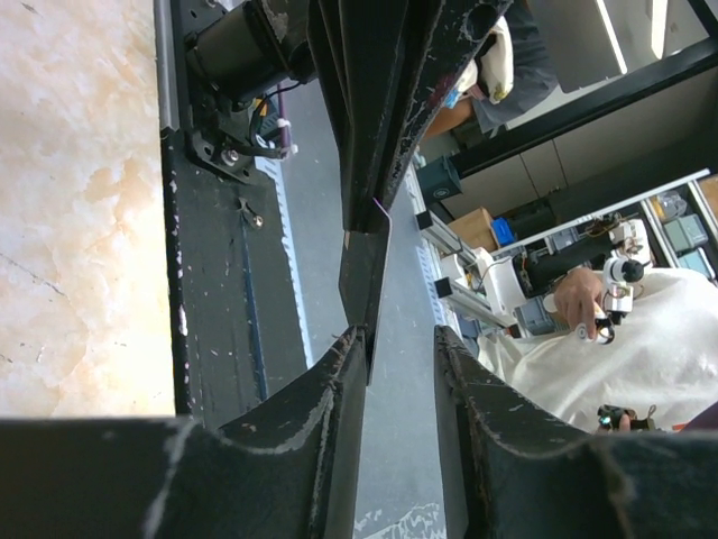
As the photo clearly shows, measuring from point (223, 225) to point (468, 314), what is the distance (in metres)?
0.634

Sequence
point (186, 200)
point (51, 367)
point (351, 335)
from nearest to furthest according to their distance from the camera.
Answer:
point (351, 335) → point (51, 367) → point (186, 200)

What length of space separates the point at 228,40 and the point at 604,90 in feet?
13.518

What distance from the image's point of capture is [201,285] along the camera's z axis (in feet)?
1.060

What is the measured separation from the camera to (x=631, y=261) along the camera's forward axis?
0.828m

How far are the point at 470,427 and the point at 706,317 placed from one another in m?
1.115

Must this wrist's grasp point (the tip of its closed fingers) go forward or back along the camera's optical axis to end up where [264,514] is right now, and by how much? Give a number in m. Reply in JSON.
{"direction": "back", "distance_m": 0.094}

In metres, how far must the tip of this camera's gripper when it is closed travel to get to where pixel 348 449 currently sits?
0.052

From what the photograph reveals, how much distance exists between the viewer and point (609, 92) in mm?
3689

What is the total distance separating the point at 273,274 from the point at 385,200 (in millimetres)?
248

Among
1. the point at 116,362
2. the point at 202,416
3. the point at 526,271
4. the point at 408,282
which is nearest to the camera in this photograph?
the point at 116,362

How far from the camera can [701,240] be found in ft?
10.238

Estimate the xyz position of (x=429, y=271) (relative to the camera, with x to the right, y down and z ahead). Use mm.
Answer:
(116, 3, 786)

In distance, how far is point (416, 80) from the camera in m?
0.134

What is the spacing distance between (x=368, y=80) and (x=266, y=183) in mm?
311

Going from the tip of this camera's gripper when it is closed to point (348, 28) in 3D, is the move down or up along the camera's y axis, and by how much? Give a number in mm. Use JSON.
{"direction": "up", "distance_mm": 81}

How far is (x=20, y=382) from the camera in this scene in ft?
0.693

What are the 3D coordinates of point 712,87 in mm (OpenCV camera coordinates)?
(2745, -1417, 3508)

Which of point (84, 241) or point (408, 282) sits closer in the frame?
point (84, 241)

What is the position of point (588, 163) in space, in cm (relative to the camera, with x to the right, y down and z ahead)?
(198.1, -91.6, 401.9)

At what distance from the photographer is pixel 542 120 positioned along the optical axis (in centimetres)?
390.5

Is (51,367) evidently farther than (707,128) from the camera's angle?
No

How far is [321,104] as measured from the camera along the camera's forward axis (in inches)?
24.86

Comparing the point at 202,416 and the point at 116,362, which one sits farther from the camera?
the point at 202,416

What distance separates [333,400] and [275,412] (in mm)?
12

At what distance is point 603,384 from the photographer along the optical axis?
976 millimetres

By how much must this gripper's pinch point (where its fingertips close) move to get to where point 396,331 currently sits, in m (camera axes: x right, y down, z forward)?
(0.033, 0.055, 0.428)
